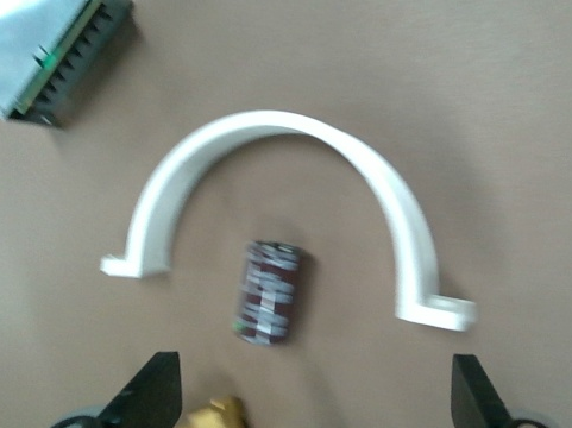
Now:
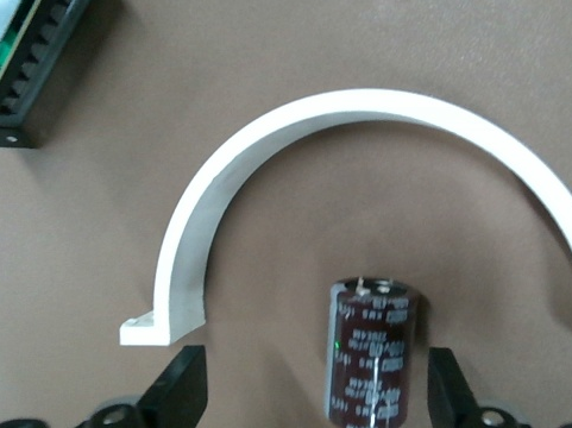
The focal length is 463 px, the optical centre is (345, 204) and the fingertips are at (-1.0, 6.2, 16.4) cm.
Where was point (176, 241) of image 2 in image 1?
[150, 207]
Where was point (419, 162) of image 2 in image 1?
[322, 165]
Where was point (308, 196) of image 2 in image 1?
[248, 182]
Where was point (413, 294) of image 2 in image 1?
[304, 254]
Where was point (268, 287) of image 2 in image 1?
[215, 243]
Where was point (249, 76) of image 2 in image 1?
[215, 93]
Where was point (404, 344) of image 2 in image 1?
[295, 287]
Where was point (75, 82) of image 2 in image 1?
[97, 84]
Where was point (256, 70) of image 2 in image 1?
[220, 89]
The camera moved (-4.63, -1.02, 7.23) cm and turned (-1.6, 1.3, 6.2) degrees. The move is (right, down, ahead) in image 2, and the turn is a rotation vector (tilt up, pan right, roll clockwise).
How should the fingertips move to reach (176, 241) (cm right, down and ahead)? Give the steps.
Match in image 1: (150, 207)
Lens distortion: small
Without the rotation = (150, 207) rotated by (1.6, -1.3, -6.2) degrees = (138, 216)
Shift in x = 138 - 176 = -38 px
Pixels from centre = 138 - 345 = -207 px
Depth = (focal length * move right - pixels from centre * move ahead) / shift = (463 * (-4.63) - (-207) * 7.23) / (-38) = (-2143.69 - (-1496.61)) / (-38) = -647.08 / (-38) = 17.0 cm
Right of the camera = (x - centre x) * depth / focal length = (176 - 345) * 17.0 / 463 = -6.2 cm
Down from the camera = (y - centre y) * depth / focal length = (241 - 204) * 17.0 / 463 = 1.4 cm
Offset = (right, down, depth) - fingertips = (-6.2, 1.4, 17.0) - (-1.0, 6.2, 16.4) = (-5.2, -4.8, 0.6) cm
Between the fingers? no
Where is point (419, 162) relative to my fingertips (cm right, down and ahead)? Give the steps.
Match in image 1: (322, 165)
Lens distortion: small
Without the rotation = (322, 165) rotated by (1.6, -1.3, -6.2) degrees = (307, 155)
Shift in x = 307 - 419 = -112 px
Pixels from centre = 307 - 345 = -38 px
Depth = (focal length * move right - pixels from centre * move ahead) / shift = (463 * (-4.63) - (-38) * 7.23) / (-112) = (-2143.69 - (-274.74)) / (-112) = -1868.95 / (-112) = 16.7 cm
Right of the camera = (x - centre x) * depth / focal length = (419 - 345) * 16.7 / 463 = 2.7 cm
Down from the camera = (y - centre y) * depth / focal length = (162 - 204) * 16.7 / 463 = -1.5 cm
Offset = (right, down, depth) - fingertips = (2.7, -1.5, 16.7) - (-1.0, 6.2, 16.4) = (3.7, -7.7, 0.3) cm
Between the fingers? no
